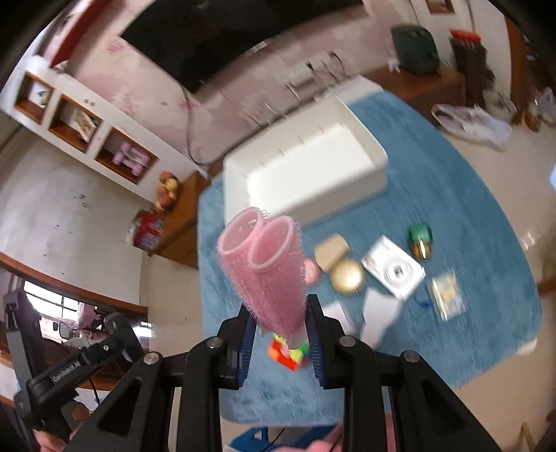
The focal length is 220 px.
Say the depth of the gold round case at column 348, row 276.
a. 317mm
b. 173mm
a
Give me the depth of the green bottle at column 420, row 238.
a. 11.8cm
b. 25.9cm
b
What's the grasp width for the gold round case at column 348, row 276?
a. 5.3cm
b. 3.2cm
a
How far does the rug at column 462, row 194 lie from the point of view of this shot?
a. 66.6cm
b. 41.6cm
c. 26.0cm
c
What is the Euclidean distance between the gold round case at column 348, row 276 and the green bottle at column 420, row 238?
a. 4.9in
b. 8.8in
a
